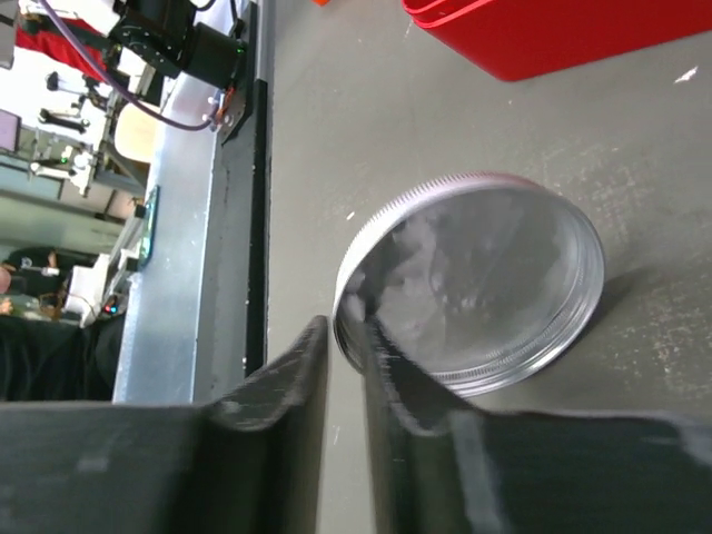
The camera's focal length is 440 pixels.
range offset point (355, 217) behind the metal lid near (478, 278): 141mm.
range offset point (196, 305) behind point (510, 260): 373mm.
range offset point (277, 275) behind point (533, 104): 170mm.
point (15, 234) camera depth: 3680mm.
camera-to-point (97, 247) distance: 4054mm.
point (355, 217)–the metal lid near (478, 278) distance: 151mm.
